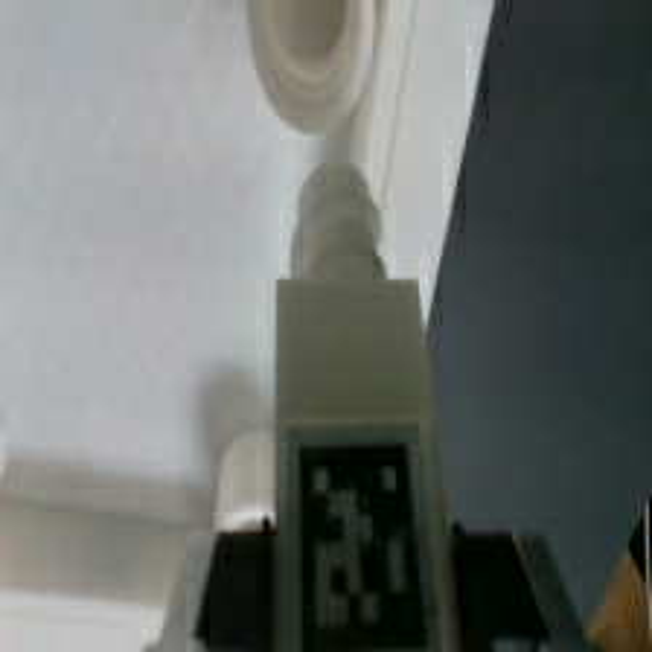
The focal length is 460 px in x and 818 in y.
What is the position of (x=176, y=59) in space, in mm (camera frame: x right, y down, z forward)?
(-48, -46, 144)

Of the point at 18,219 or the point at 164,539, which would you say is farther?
the point at 164,539

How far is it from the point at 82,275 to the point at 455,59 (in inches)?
5.17

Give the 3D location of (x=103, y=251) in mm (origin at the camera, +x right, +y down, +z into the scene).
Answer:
(-80, -14, 162)

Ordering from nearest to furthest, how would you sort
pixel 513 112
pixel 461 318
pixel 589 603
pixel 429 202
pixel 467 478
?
pixel 429 202, pixel 513 112, pixel 461 318, pixel 467 478, pixel 589 603

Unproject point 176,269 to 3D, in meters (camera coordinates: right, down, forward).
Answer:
(-0.056, -0.011, 0.166)

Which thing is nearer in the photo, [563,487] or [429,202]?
[429,202]

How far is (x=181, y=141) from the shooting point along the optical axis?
0.152 m

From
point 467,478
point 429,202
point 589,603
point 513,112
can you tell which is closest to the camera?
point 429,202

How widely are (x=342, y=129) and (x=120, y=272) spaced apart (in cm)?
8.3

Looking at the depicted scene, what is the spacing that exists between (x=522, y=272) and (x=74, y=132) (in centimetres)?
16.4

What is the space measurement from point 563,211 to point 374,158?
8.6 centimetres

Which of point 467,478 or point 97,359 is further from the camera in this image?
point 467,478

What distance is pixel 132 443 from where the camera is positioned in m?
0.186

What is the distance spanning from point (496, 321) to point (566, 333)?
0.031 m

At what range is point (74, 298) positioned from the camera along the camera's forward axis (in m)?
0.166

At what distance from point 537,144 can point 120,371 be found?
162 millimetres

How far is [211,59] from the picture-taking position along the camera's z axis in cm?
14.5

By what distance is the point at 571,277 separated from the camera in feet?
0.610

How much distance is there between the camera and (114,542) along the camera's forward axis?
18.9 centimetres

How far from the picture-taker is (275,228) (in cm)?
16.5

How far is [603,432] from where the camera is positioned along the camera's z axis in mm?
214

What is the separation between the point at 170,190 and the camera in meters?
0.157
